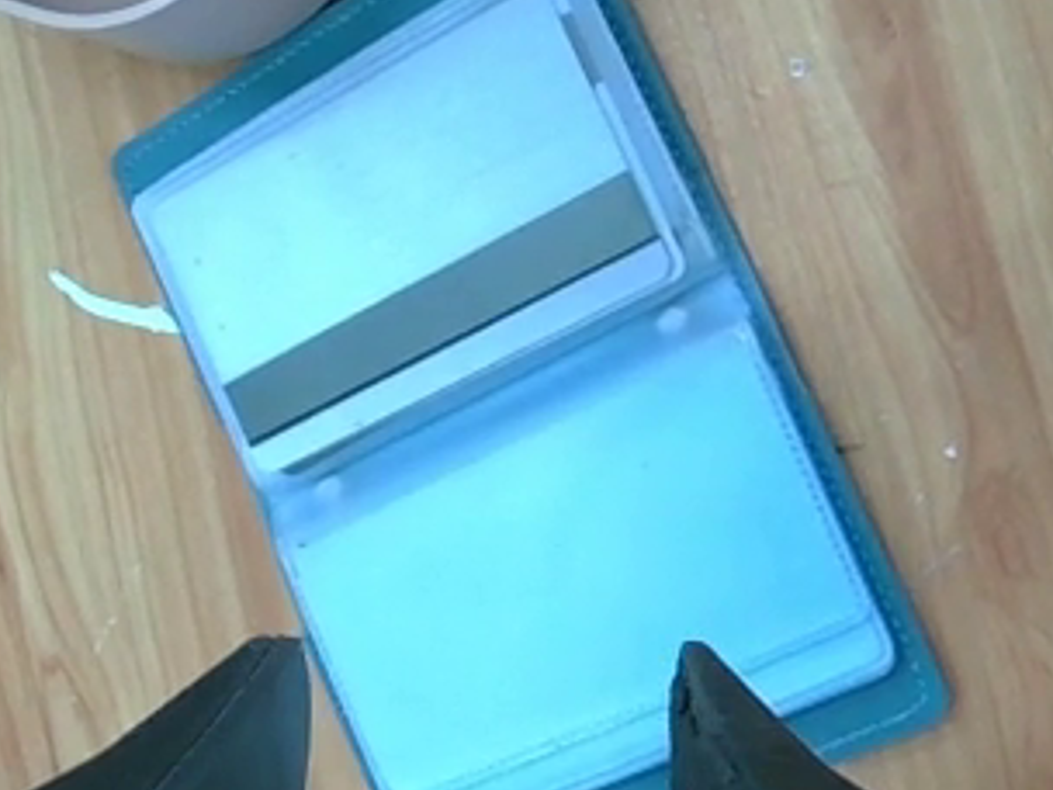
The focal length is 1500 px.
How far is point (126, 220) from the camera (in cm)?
29.6
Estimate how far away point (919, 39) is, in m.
0.244
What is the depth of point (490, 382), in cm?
26.0
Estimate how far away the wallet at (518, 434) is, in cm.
27.1
